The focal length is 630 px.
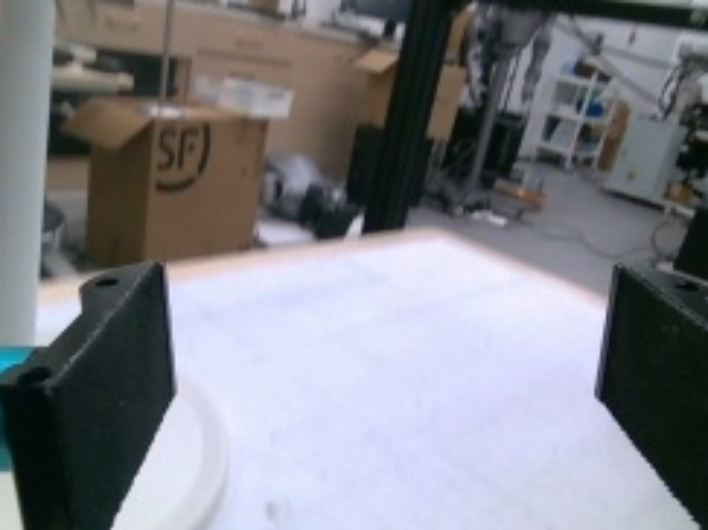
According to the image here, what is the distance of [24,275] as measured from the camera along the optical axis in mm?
260

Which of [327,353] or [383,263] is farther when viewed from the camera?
[383,263]

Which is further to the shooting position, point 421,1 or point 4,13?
point 421,1

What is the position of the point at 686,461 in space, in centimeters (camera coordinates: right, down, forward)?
(4.3, 2.5, 8.2)

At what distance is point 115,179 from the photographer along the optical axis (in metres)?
1.791

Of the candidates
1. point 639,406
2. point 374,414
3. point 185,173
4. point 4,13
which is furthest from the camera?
point 185,173

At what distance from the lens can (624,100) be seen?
15.572 feet

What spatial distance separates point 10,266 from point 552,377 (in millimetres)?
396

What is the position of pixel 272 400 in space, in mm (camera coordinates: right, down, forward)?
(-50, 83, 385)

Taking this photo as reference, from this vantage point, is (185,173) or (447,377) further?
(185,173)

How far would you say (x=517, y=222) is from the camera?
3552 millimetres

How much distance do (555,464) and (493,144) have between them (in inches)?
148.69

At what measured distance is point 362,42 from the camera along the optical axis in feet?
10.823

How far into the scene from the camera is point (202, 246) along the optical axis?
201.3 centimetres

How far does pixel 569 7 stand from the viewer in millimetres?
1252

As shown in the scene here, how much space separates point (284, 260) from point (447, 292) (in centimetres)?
16.2

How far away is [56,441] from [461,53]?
3.559 metres

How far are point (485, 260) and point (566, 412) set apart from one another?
0.308m

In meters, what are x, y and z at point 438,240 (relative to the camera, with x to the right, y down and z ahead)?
(0.102, -0.030, 0.784)

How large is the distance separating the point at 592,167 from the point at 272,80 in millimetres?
2926

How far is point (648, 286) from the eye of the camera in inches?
3.60

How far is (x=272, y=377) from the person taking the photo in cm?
41.1

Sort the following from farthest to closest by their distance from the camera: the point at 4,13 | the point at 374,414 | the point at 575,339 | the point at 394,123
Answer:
the point at 394,123 > the point at 575,339 > the point at 374,414 > the point at 4,13
